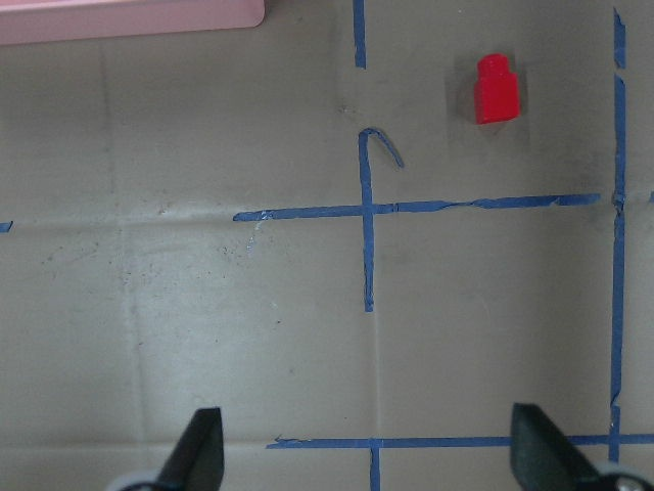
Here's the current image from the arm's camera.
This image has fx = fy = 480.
The red block at (496, 87): how do the jaws need to move on all three axes to get there? (Unit: mm) Answer in JSON. Use signs: + is right and down and forward. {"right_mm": 134, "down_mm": -167, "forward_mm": 277}
